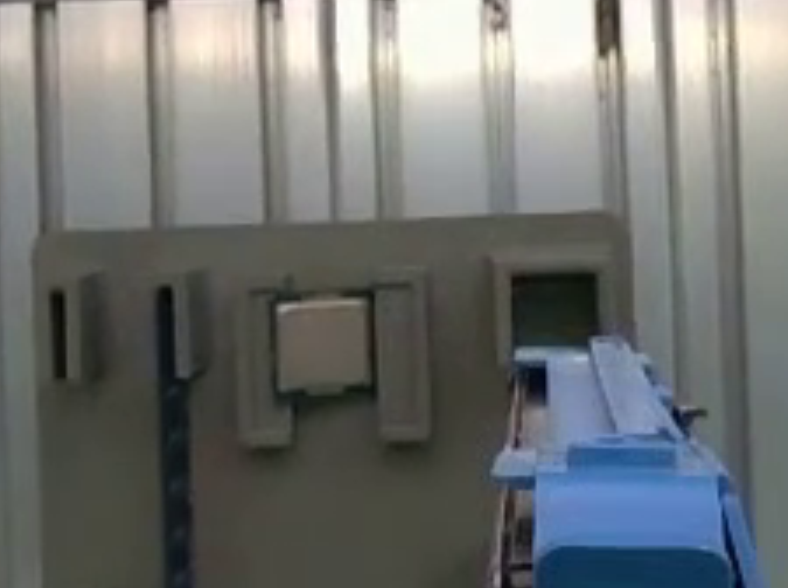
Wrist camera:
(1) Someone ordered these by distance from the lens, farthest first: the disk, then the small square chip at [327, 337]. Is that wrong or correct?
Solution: wrong
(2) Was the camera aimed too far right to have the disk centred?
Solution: no
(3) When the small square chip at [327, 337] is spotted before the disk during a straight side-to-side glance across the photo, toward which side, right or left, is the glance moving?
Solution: right
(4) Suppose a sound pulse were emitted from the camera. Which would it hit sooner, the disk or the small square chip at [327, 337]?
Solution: the disk
